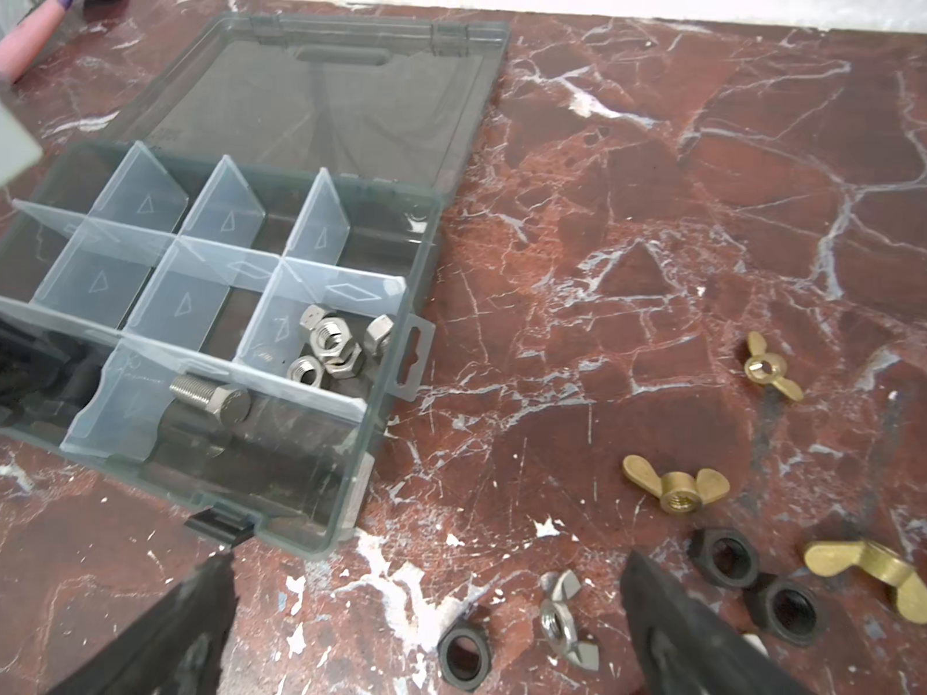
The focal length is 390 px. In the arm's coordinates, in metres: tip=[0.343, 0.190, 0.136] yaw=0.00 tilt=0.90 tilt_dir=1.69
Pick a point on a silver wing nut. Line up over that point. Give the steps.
Silver wing nut: pixel (564, 620)
Going straight down, the gripper lands at: (455, 553)
Offset right in the picture ≈ 0.049 m
Offset up in the picture ≈ -0.025 m
Picture right, in the arm's axes = (cos(yaw), sin(yaw)) = (cos(0.00), sin(0.00)) = (1.000, 0.000)
Picture up, in the arm's axes = (-sin(yaw), cos(yaw)) = (0.000, 1.000)
Move = offset right · picture right + offset up · picture up = 0.049 · (1.000, 0.000) + (-0.025) · (0.000, 1.000) = (0.049, -0.025) m
Goal = tip + move = (0.343, 0.190) + (0.049, -0.025) = (0.392, 0.165) m
Length of the move = √(0.049² + (-0.025)²) = 0.055 m
Already lined up (within 0.02 m)? 0.055 ≥ 0.02, so no
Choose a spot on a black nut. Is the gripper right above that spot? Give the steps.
Black nut: pixel (462, 656)
Going straight down, the gripper lands at: (455, 553)
Offset right in the picture ≈ 0.001 m
Offset up in the picture ≈ -0.042 m
Picture right, in the arm's axes = (cos(yaw), sin(yaw)) = (cos(0.00), sin(0.00)) = (1.000, 0.000)
Picture up, in the arm's axes = (-sin(yaw), cos(yaw)) = (0.000, 1.000)
Move = offset right · picture right + offset up · picture up = 0.001 · (1.000, 0.000) + (-0.042) · (0.000, 1.000) = (0.001, -0.042) m
Goal = tip + move = (0.343, 0.190) + (0.001, -0.042) = (0.344, 0.148) m
Length of the move = √(0.001² + (-0.042)²) = 0.042 m
Lined up (within 0.02 m)? 0.042 ≥ 0.02, so no
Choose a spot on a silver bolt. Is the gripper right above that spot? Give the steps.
Silver bolt: pixel (210, 394)
Going straight down, the gripper lands at: (455, 553)
Offset right in the picture ≈ -0.145 m
Offset up in the picture ≈ 0.083 m
Picture right, in the arm's axes = (cos(yaw), sin(yaw)) = (cos(0.00), sin(0.00)) = (1.000, 0.000)
Picture up, in the arm's axes = (-sin(yaw), cos(yaw)) = (0.000, 1.000)
Move = offset right · picture right + offset up · picture up = -0.145 · (1.000, 0.000) + 0.083 · (0.000, 1.000) = (-0.145, 0.083) m
Goal = tip + move = (0.343, 0.190) + (-0.145, 0.083) = (0.198, 0.273) m
Length of the move = √((-0.145)² + 0.083²) = 0.167 m
Lined up (within 0.02 m)? 0.167 ≥ 0.02, so no
